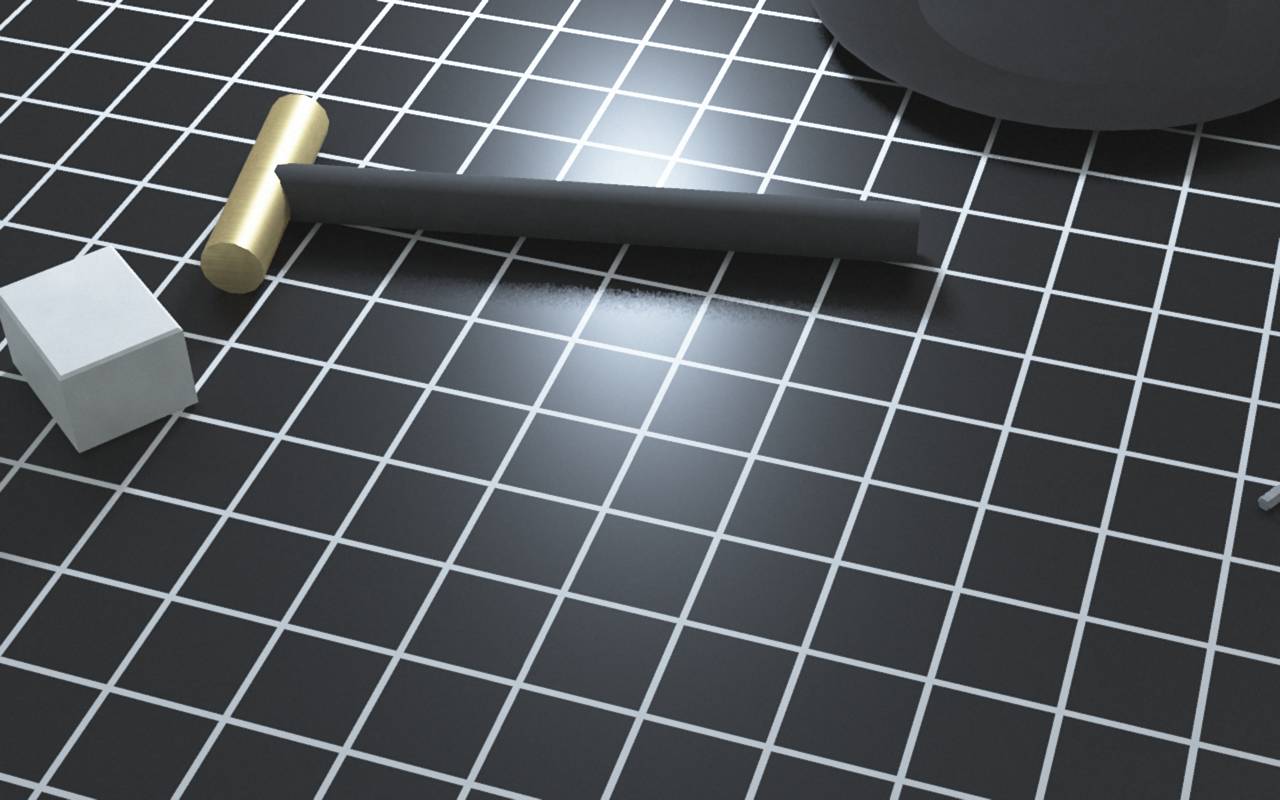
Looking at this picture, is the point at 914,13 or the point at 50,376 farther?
the point at 914,13

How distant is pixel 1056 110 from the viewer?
934 mm

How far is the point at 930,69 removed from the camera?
96.3 centimetres

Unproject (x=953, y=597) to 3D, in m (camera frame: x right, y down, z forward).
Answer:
(0.110, 0.070, 0.731)

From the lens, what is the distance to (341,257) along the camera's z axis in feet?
2.901

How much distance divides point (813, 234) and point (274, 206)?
0.745 ft

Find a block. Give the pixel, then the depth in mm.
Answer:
(97,348), 781 mm

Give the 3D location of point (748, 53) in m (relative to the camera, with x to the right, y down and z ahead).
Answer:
(0.052, -0.167, 0.998)

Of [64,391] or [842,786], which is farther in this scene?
[64,391]

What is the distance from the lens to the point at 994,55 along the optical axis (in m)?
0.986

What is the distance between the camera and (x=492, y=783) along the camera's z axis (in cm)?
67.4

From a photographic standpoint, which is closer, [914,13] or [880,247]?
[880,247]

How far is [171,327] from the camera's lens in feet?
2.591

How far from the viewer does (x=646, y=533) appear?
0.758 metres

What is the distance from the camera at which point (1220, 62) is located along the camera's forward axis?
0.971 m

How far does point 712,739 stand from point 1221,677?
0.572ft

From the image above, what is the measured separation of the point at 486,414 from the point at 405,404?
0.107ft

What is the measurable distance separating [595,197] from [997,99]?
201 millimetres
